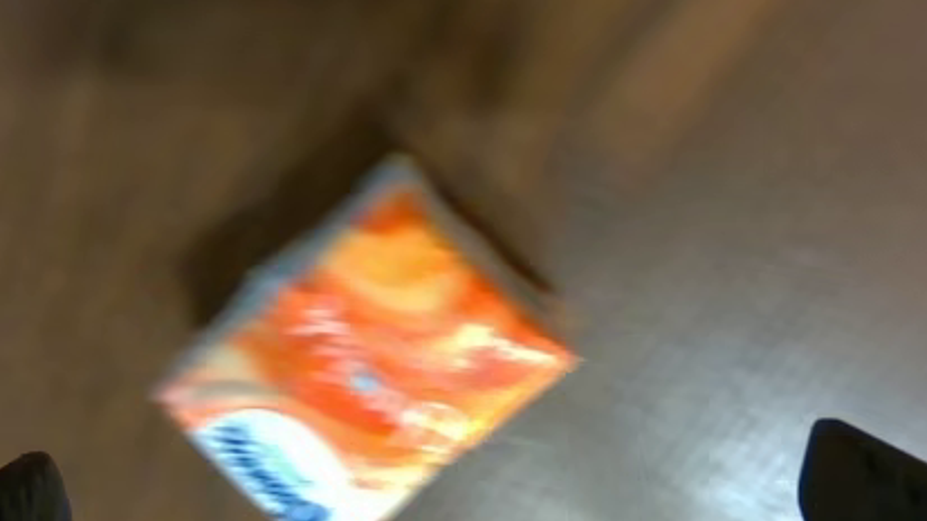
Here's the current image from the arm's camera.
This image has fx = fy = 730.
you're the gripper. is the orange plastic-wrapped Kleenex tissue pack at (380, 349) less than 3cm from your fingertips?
No.
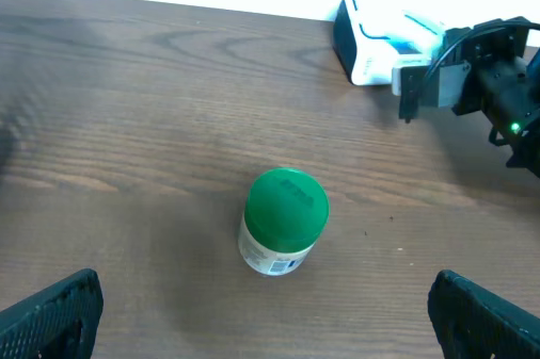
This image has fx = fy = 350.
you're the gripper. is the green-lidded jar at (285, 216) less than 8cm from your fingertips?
No.
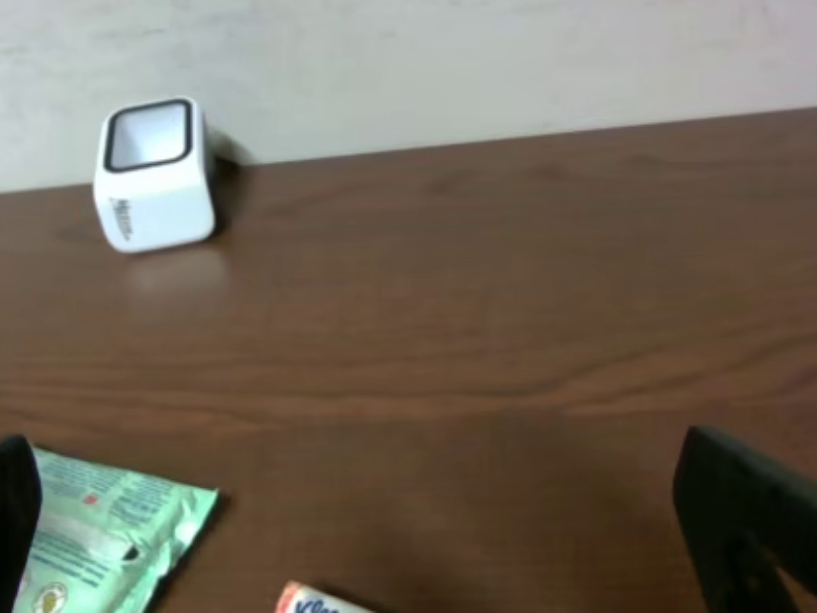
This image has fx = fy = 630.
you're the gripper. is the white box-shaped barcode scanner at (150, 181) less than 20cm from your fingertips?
No.
